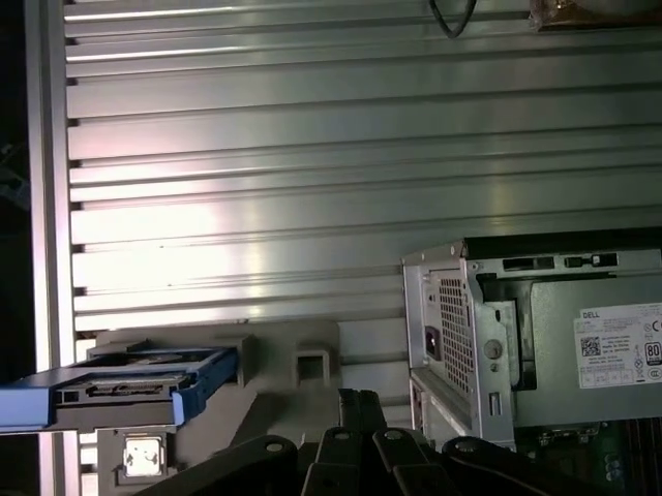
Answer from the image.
Give the depth of the disk near (120, 390) relative to the camera. Answer: 0.218 m
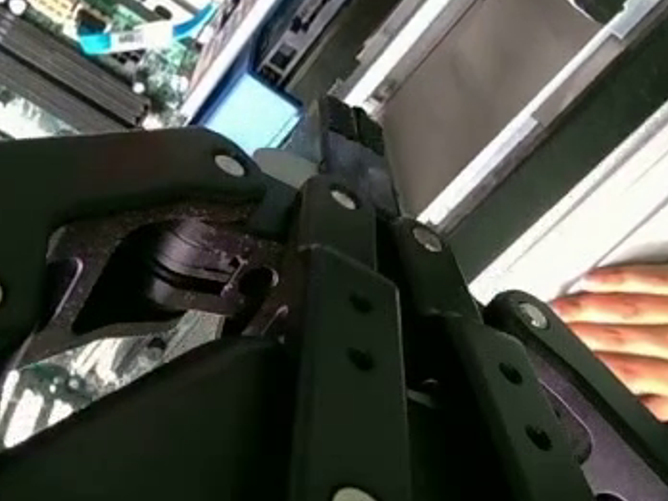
Give the depth of point (150, 214) relative to the camera. Answer: 0.100 m
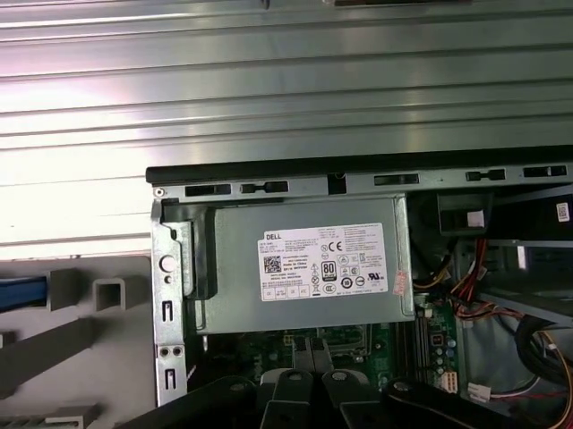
Give the depth of the grey holder near (89, 335) relative to the camera. Answer: 0.357 m
